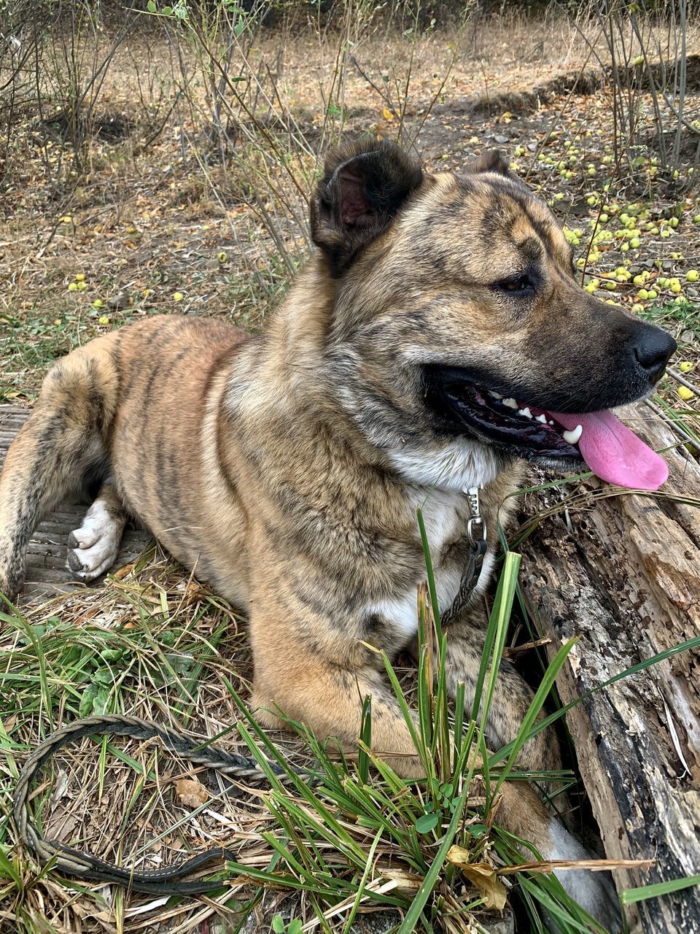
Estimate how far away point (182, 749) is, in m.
0.519
